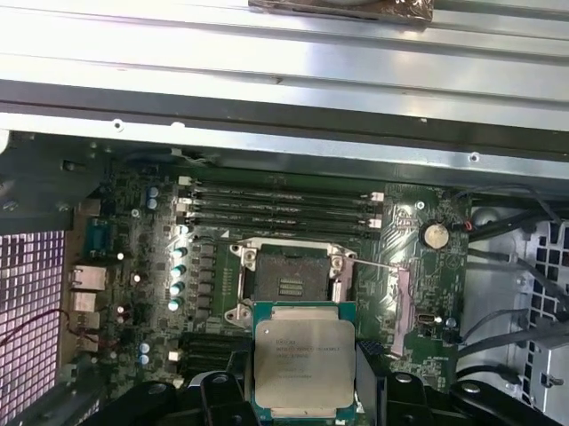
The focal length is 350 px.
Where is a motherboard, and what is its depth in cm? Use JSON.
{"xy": [194, 243], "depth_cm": 28.5}
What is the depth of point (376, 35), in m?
0.310
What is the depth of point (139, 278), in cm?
27.4
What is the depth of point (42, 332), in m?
0.228
